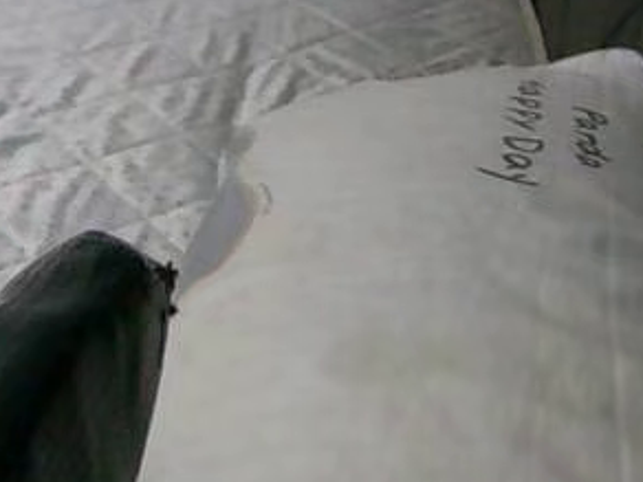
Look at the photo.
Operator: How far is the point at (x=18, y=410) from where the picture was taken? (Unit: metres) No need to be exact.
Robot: About 0.07 meters from the camera.
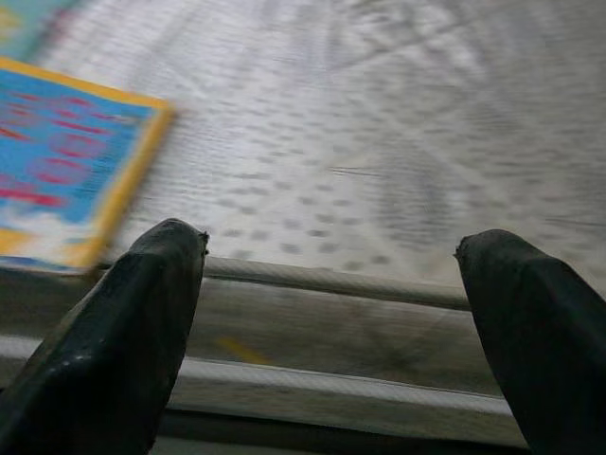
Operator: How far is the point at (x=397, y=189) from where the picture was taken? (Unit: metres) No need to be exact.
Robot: About 0.25 meters from the camera.
